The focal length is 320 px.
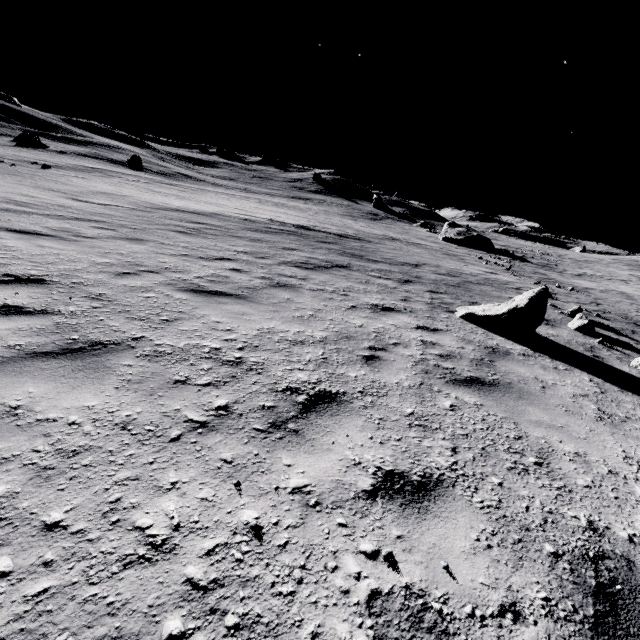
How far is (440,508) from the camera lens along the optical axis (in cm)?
207

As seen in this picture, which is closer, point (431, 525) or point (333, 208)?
point (431, 525)

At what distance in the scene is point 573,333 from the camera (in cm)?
844

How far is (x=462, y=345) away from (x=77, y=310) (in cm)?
551

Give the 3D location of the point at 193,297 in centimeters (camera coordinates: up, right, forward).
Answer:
(34, -191, 483)

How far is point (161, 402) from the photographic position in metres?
2.46

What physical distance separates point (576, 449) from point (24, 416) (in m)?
4.57

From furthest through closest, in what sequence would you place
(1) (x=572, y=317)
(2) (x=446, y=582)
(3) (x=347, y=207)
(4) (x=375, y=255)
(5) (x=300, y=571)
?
(3) (x=347, y=207) > (4) (x=375, y=255) > (1) (x=572, y=317) > (2) (x=446, y=582) > (5) (x=300, y=571)

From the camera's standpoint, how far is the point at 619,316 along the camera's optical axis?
12789 mm

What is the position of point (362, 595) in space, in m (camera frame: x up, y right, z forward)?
(-1.27, 0.20, 1.48)

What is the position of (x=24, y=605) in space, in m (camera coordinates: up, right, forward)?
(-1.06, -1.10, 1.19)

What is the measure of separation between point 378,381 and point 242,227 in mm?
12118

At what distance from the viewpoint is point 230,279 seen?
620cm

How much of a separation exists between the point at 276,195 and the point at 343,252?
45.4m

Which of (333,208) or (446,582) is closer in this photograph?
(446,582)

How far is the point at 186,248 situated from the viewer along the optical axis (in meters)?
8.02

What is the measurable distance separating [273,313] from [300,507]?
3.35 meters

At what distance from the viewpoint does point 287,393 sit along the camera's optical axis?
295 cm

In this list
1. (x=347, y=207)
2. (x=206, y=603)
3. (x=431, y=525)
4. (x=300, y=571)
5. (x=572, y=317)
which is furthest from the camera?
(x=347, y=207)

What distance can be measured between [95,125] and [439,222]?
7951 centimetres

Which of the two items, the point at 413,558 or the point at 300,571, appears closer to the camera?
the point at 300,571

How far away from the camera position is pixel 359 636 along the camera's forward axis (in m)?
1.33

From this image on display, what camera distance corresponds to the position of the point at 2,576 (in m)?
1.26
